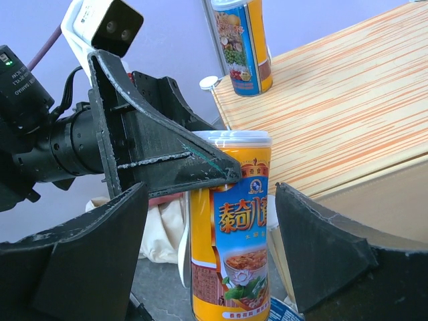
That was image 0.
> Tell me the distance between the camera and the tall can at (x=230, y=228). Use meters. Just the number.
0.176
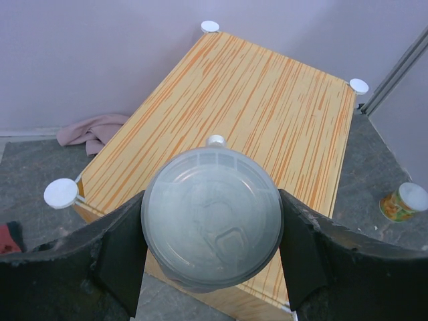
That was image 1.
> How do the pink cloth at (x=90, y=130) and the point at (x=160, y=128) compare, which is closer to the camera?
point at (x=160, y=128)
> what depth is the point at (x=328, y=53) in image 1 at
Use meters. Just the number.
0.674
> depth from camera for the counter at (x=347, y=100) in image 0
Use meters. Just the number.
0.331
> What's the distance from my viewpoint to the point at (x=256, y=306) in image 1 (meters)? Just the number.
0.320
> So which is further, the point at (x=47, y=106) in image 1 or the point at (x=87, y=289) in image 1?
point at (x=47, y=106) in image 1
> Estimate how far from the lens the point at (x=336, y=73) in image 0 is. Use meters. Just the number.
0.381
